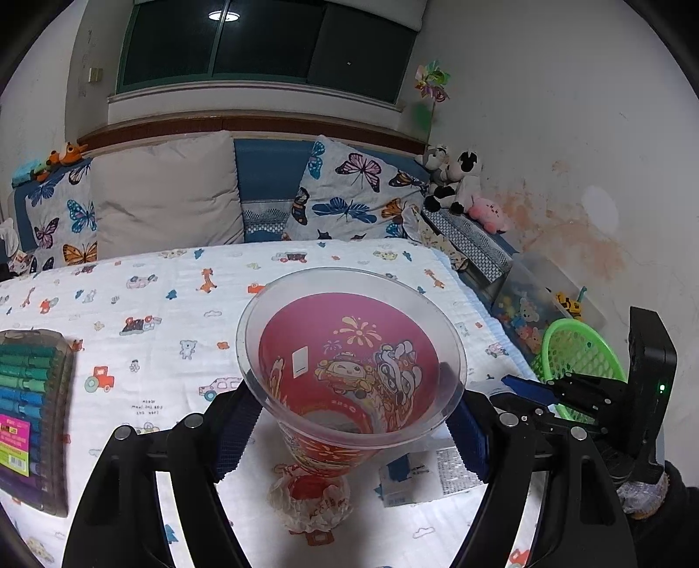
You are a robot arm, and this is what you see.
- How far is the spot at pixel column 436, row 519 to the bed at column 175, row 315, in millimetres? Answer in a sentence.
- The straight-line distance between the spot at pixel column 436, row 519 and the bed at column 175, row 315 is 360 mm.
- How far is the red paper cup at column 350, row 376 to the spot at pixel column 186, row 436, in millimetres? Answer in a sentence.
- The straight-line distance between the red paper cup at column 350, row 376 and the spot at pixel column 186, row 436 is 95 mm.
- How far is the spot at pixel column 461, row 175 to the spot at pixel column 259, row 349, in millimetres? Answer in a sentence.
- The straight-line distance between the spot at pixel column 461, row 175 and the spot at pixel column 259, row 349 is 1339 mm.
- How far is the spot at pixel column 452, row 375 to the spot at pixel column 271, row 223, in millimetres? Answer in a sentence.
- The straight-line distance between the spot at pixel column 452, row 375 and the spot at pixel column 271, row 223 is 1109 mm.
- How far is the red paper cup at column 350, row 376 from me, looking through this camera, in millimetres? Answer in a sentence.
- In camera coordinates, the red paper cup at column 350, row 376 has a depth of 144 mm.
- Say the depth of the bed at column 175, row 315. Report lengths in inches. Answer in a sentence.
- The distance from the camera to the bed at column 175, row 315 is 11.0 in.
